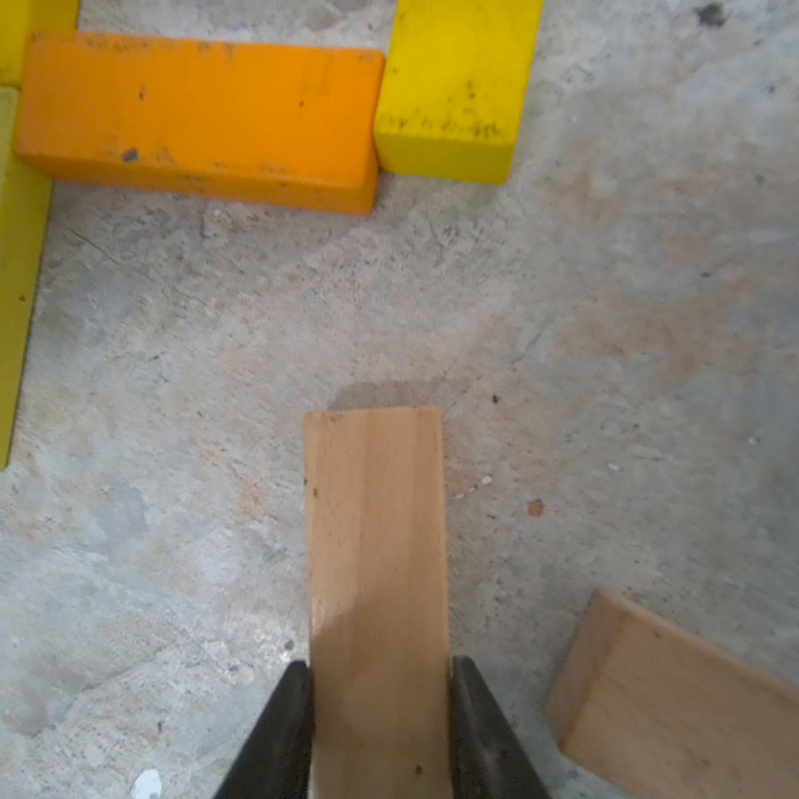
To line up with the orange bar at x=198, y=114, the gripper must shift left.
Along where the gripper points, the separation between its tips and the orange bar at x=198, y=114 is 5.8 cm.
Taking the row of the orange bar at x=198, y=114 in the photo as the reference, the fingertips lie below it.
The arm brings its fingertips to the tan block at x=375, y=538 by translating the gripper 0.0 cm left, 2.8 cm up and 0.9 cm forward.
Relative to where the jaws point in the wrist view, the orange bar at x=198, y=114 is 10.1 cm up.
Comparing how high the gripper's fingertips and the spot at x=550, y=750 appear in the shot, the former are higher.
